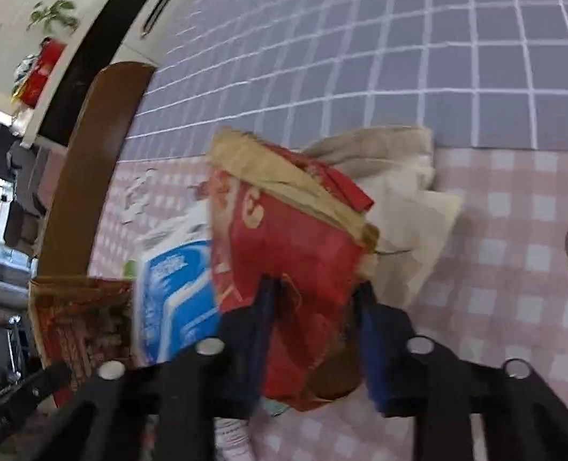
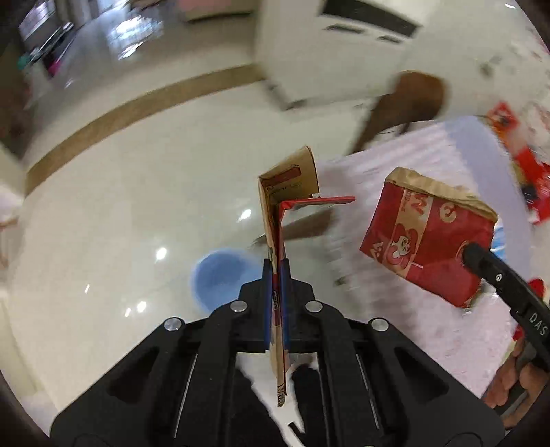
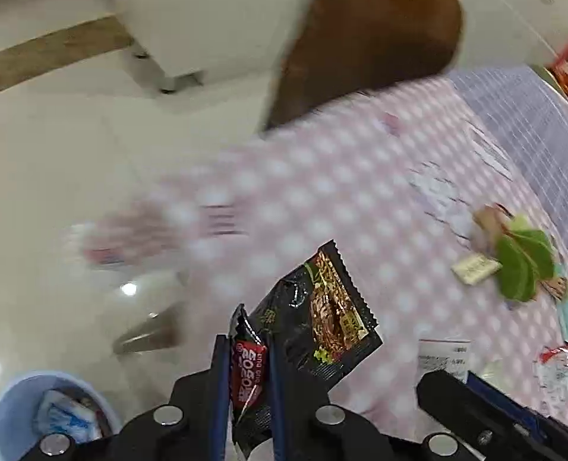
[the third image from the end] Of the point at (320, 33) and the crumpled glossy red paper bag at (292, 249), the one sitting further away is the point at (320, 33).
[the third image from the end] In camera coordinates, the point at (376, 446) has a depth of 14 centimetres.
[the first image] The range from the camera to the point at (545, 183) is 11 centimetres.
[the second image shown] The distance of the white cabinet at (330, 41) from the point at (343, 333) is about 119 centimetres.
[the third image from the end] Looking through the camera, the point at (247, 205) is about 12 centimetres away.
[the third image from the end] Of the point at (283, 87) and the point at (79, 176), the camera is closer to the point at (283, 87).
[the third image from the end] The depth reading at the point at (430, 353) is 7 centimetres.
